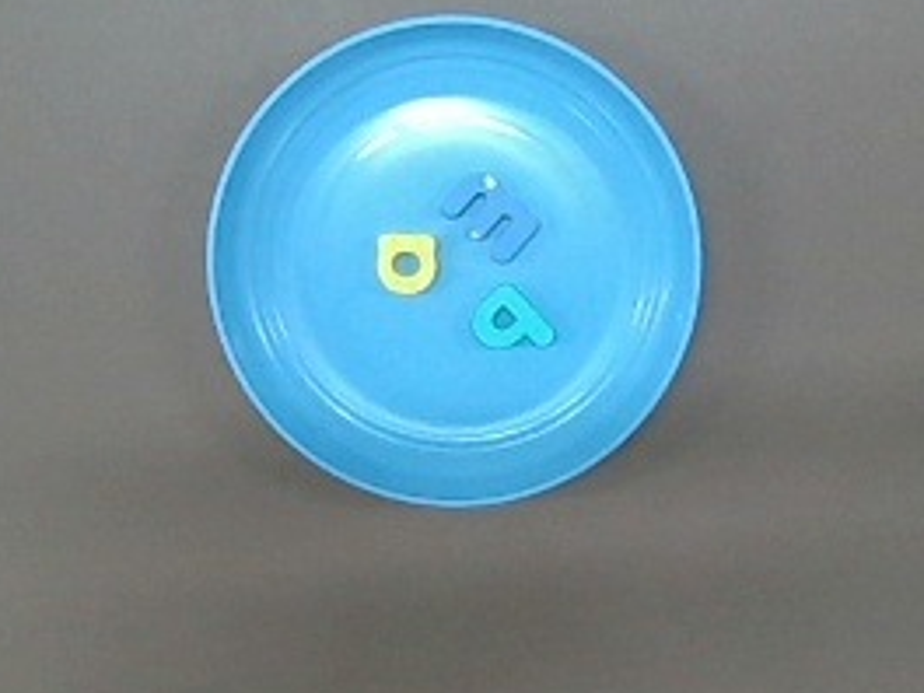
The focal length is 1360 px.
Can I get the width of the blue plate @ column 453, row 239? Roughly 19.7 cm.
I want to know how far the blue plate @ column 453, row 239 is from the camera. Roughly 55.5 cm.
